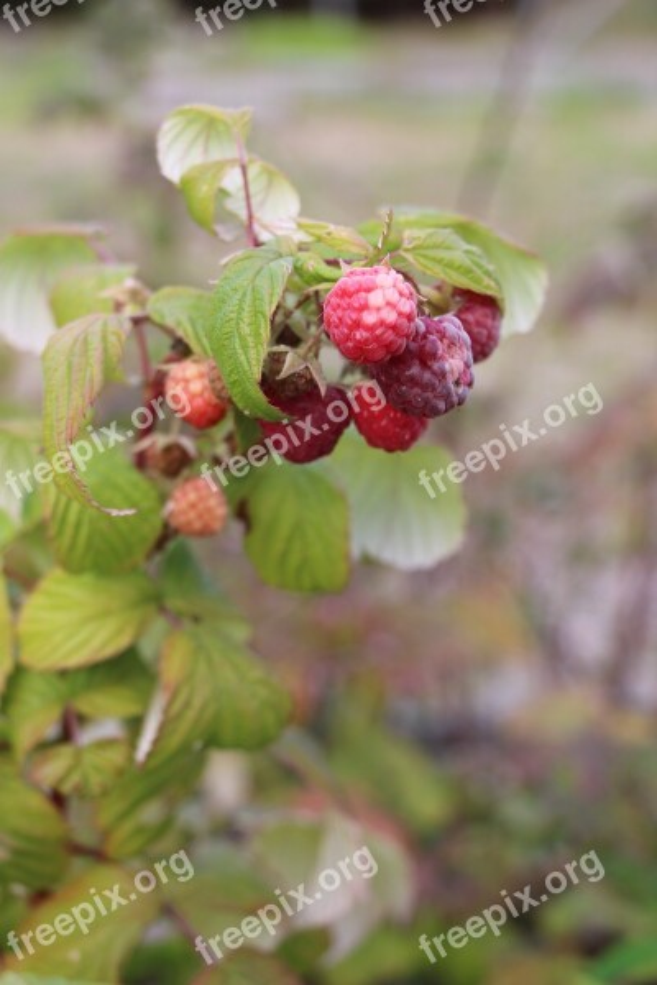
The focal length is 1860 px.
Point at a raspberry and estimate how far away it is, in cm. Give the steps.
Location: (370, 314)
Edges: (352, 361), (390, 268)
Span in pixels = sqrt((390 - 352)**2 + (361 - 268)**2) = 100 px
Physical span ~ 1.9 cm
Distance = focal length * physical span / span in pixels = 1860 * 1.9 / 100 = 35.3 cm
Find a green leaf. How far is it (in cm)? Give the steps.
Location: (78, 391)
Edges: (63, 491), (91, 316)
Span in pixels = sqrt((91 - 63)**2 + (491 - 316)**2) = 177 px
Physical span ~ 3.6 cm
Distance = focal length * physical span / span in pixels = 1860 * 3.6 / 177 = 37.8 cm
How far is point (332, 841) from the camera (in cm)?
51.7
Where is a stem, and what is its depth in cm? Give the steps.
Location: (247, 194)
Edges: (240, 137), (253, 245)
Span in pixels = sqrt((253 - 240)**2 + (245 - 137)**2) = 109 px
Physical span ~ 2.3 cm
Distance = focal length * physical span / span in pixels = 1860 * 2.3 / 109 = 39.2 cm
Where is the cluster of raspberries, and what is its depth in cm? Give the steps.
Location: (368, 342)
Edges: (165, 473), (496, 306)
Span in pixels = sqrt((496 - 165)**2 + (473 - 306)**2) = 371 px
Physical span ~ 7.2 cm
Distance = focal length * physical span / span in pixels = 1860 * 7.2 / 371 = 36.1 cm
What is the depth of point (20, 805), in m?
0.435
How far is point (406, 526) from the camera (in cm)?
45.4
